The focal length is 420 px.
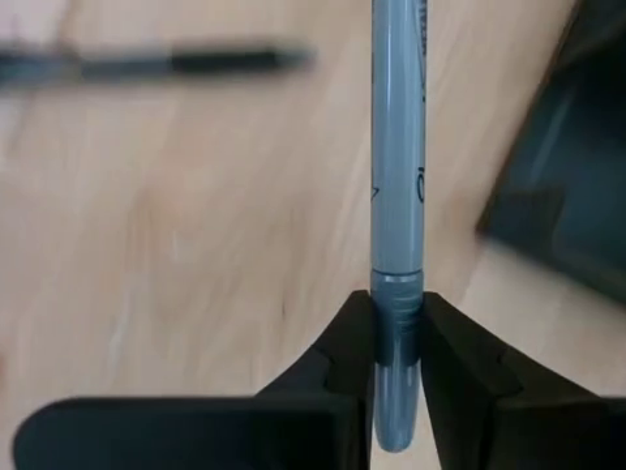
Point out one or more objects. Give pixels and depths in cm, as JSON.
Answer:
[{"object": "grey pen", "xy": [398, 171], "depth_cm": 8.9}]

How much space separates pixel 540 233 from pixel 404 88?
0.421ft

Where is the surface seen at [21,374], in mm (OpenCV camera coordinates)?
(-108, 52, 166)

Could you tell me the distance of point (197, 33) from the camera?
172mm

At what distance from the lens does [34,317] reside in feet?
0.547

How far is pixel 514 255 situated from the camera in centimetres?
18.2

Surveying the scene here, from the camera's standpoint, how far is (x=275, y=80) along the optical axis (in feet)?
0.570

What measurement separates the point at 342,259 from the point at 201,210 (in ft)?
0.196

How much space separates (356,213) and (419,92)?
93mm

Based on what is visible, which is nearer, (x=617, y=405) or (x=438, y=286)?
(x=617, y=405)

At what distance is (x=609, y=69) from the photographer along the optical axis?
0.183m

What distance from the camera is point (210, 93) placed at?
172 millimetres

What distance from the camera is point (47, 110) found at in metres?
0.167

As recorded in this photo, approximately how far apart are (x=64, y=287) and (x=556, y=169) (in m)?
0.210

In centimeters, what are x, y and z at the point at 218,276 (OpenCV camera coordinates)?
(-3.7, 1.6, 17.2)

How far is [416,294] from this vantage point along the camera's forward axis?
0.308 feet

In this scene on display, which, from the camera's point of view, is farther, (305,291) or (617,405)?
(305,291)
